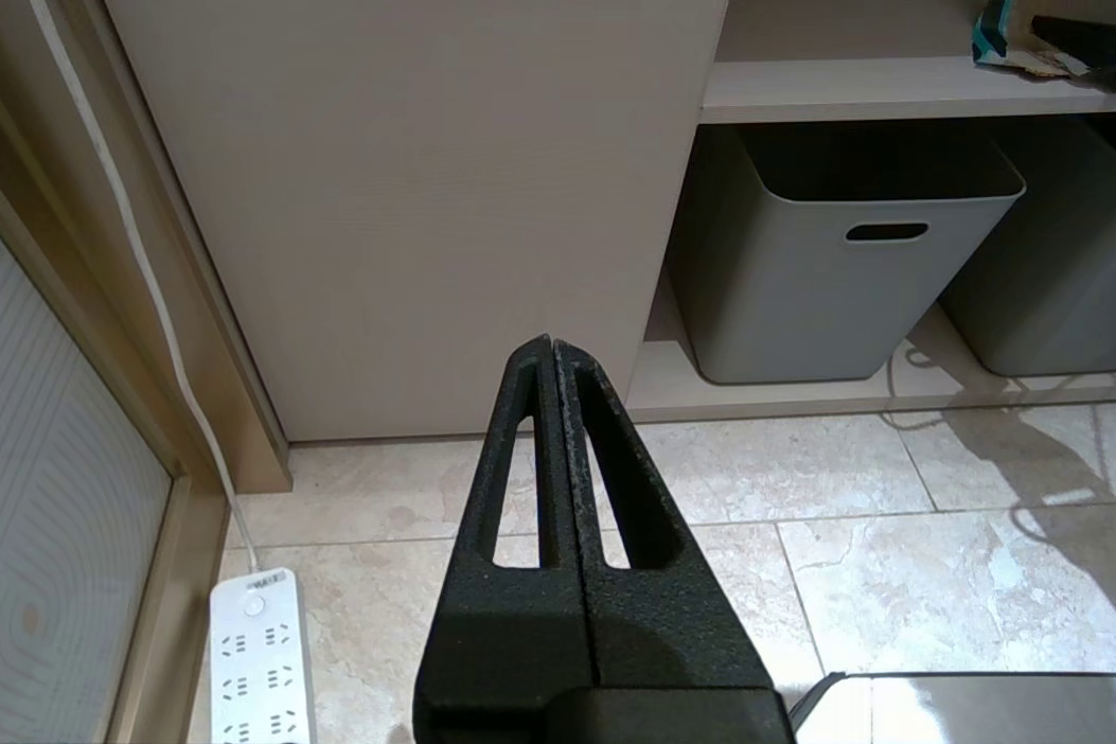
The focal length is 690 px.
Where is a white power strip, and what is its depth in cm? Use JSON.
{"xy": [258, 658], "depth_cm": 68.0}
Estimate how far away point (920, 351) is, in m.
0.898
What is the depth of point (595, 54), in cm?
47.4
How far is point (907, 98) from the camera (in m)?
0.543
